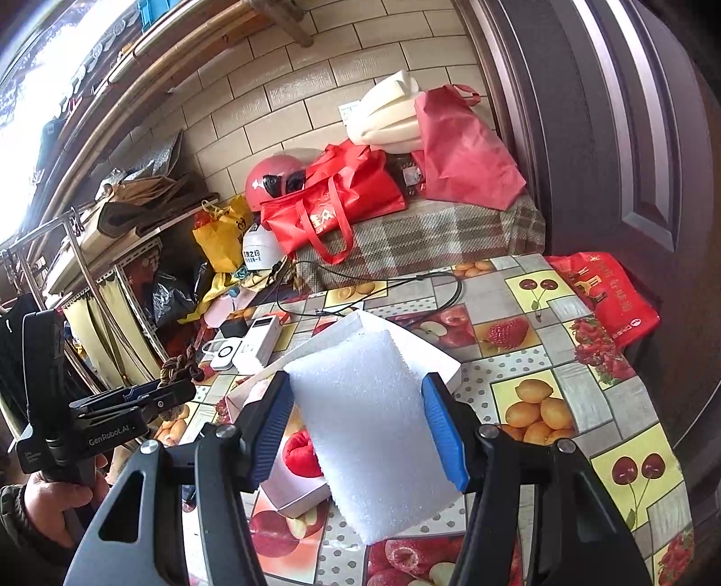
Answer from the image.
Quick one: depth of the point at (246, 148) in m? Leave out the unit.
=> 0.927
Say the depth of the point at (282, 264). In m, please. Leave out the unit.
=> 0.922
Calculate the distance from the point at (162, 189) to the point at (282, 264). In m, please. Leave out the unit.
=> 0.598
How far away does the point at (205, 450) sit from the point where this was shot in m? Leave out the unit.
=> 0.060
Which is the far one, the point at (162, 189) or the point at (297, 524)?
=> point at (162, 189)
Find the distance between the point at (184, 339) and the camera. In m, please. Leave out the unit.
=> 1.110
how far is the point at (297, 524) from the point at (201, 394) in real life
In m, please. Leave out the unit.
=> 0.368
